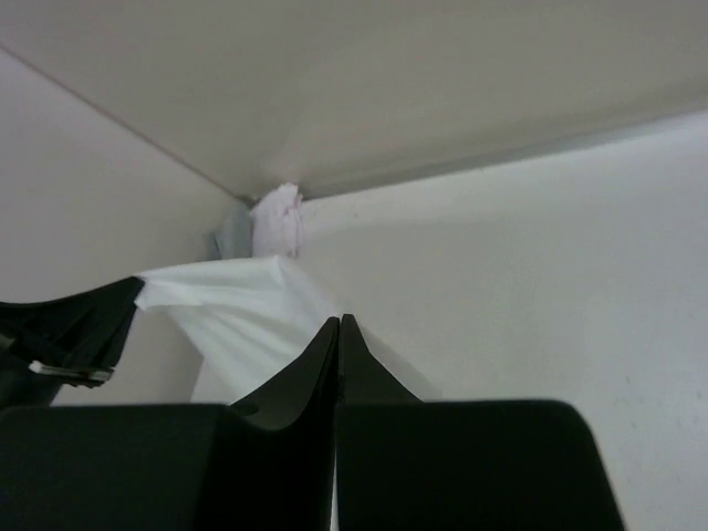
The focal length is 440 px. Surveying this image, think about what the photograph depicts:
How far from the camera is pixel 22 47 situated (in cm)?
61.7

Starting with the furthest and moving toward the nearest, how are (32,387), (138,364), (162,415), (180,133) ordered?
(138,364) > (180,133) > (32,387) > (162,415)

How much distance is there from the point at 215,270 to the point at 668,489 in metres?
0.403

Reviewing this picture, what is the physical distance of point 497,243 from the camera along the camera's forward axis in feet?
1.783

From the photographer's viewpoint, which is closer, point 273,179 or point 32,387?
point 32,387

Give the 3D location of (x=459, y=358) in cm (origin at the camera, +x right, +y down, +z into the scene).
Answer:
(12.3, 10.6, 51.6)

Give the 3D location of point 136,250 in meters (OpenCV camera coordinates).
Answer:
(-0.407, -0.035, 0.803)

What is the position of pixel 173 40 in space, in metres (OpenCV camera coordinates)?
(-0.224, -0.280, 0.527)

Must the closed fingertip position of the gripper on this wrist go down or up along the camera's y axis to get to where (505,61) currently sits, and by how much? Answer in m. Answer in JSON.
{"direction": "up", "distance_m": 0.235}

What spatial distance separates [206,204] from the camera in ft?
3.026

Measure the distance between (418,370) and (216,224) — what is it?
59.5cm

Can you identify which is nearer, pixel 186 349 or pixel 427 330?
pixel 427 330

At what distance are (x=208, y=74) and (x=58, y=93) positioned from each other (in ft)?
1.031

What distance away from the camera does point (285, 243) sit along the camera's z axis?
0.794 m

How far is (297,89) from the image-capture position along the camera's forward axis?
1.857ft

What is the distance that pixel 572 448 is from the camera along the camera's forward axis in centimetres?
3.1

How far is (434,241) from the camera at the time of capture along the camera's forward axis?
606 millimetres

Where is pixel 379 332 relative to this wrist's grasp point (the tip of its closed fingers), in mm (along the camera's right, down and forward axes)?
(38, 68, 453)

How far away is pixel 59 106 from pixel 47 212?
176mm

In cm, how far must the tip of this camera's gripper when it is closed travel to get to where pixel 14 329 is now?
31.8

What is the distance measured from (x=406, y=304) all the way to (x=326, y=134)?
0.916 feet

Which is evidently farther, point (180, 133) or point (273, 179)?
point (273, 179)

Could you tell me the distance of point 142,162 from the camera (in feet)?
2.662

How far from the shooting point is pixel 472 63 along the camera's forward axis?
1.509 feet

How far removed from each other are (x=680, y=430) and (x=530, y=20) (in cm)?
38.7

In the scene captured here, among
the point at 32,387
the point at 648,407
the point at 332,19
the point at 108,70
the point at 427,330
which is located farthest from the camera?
the point at 108,70

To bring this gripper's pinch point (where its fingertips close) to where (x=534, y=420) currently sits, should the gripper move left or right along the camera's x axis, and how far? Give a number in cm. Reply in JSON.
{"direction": "right", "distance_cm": 1.9}
